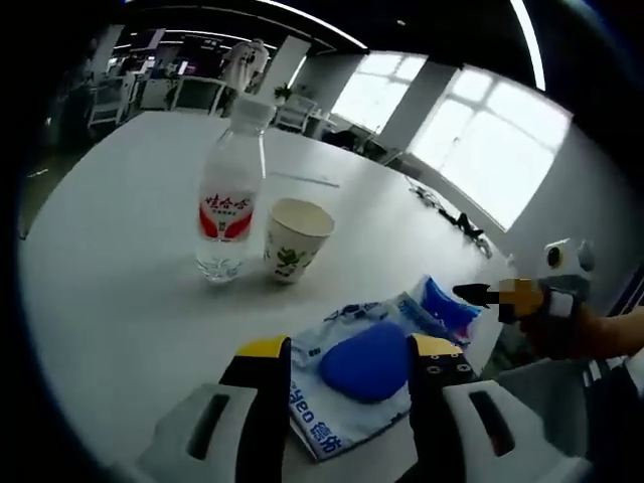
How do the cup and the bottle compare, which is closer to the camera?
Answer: the bottle
